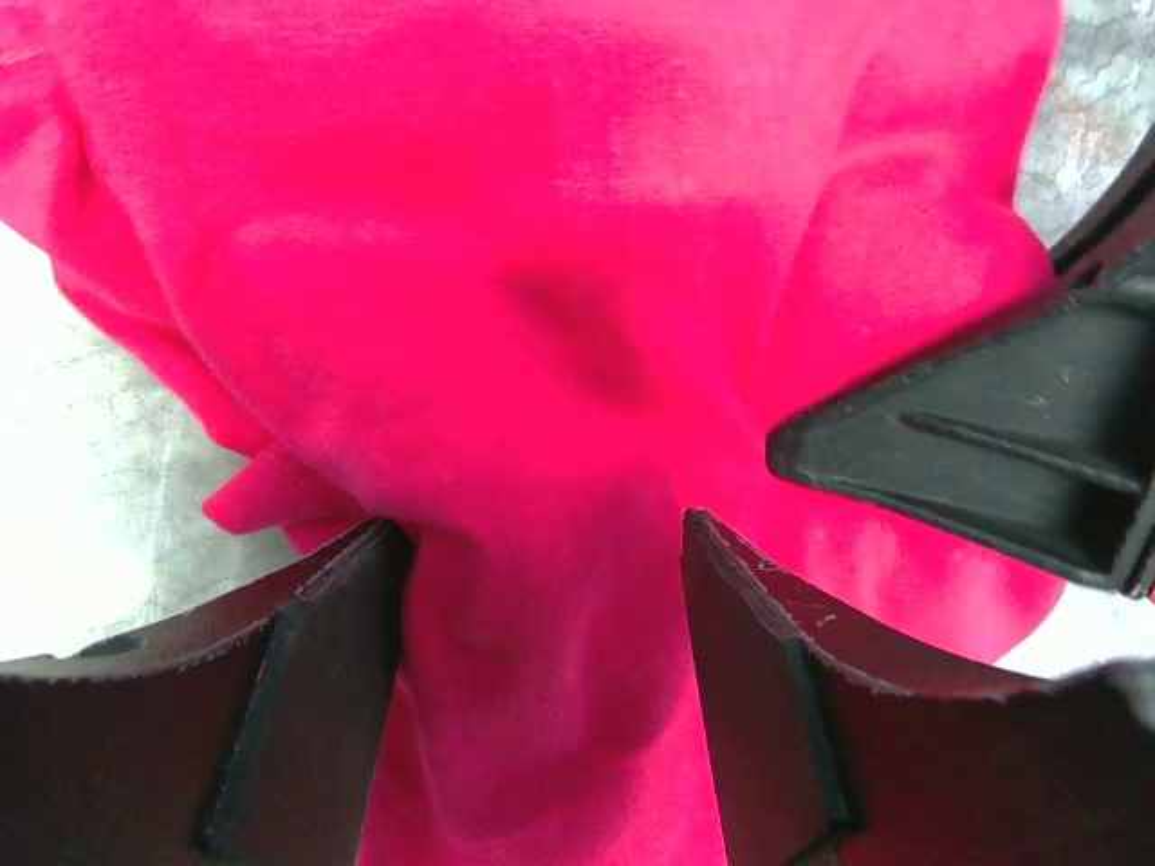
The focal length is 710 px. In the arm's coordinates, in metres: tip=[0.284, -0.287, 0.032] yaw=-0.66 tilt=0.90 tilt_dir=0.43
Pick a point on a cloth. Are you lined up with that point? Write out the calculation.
Cloth: at (544, 271)
Spot straight below the gripper: (546, 521)
Gap right in the picture ≈ -0.004 m
Gap up in the picture ≈ 0.050 m
Picture right, in the arm's axes = (cos(yaw), sin(yaw)) = (cos(-0.66), sin(-0.66)) = (0.790, -0.613)
Picture up, in the arm's axes = (-sin(yaw), cos(yaw)) = (0.613, 0.790)
Move = gap right × picture right + gap up × picture up = -0.004 × (0.790, -0.613) + 0.050 × (0.613, 0.790) = (0.027, 0.042) m
Target = tip + move = (0.284, -0.287) + (0.027, 0.042) = (0.311, -0.245) m
Distance to move = √(0.027² + 0.042²) = 0.050 m
Lined up (within 0.02 m)? 0.050 ≥ 0.02, so no
